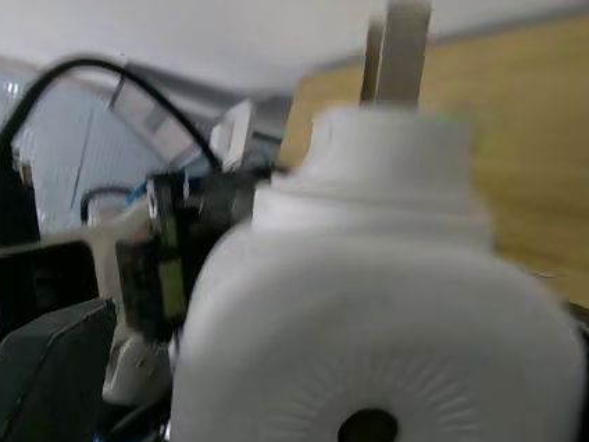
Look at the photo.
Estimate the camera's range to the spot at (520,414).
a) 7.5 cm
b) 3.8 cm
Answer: a
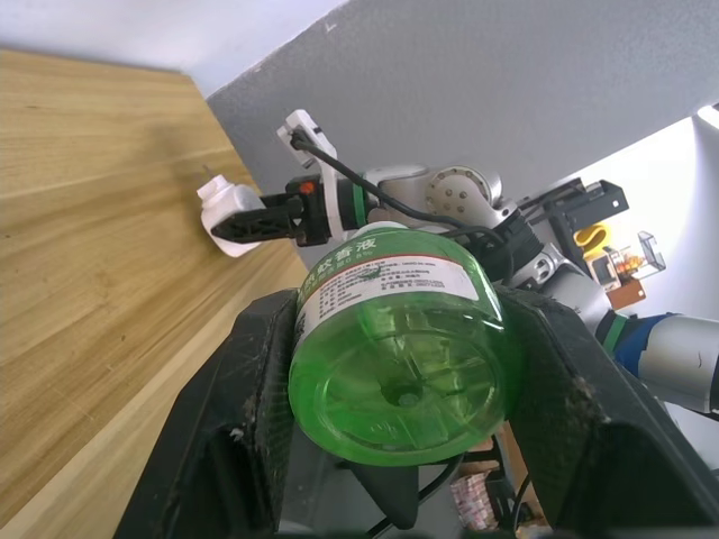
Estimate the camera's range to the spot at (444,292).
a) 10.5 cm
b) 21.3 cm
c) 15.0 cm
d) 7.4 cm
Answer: d
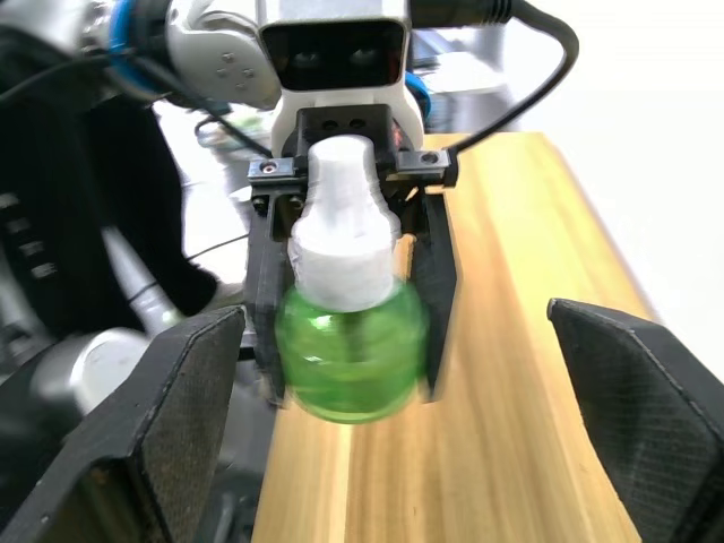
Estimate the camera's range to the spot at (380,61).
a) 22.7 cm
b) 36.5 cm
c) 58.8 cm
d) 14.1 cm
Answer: d
